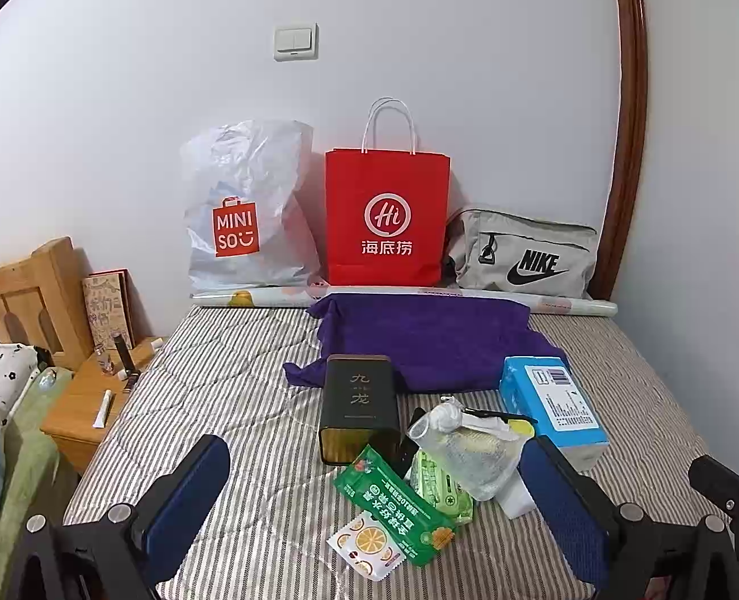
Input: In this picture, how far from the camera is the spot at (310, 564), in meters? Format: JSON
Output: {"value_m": 0.240}
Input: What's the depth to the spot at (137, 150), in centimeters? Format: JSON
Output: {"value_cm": 63.2}
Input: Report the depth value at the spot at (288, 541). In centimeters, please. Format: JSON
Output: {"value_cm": 25.9}
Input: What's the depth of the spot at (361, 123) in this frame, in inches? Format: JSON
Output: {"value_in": 26.1}
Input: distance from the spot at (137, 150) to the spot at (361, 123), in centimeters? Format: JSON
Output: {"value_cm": 52.5}
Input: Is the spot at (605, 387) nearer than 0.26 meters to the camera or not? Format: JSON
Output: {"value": false}
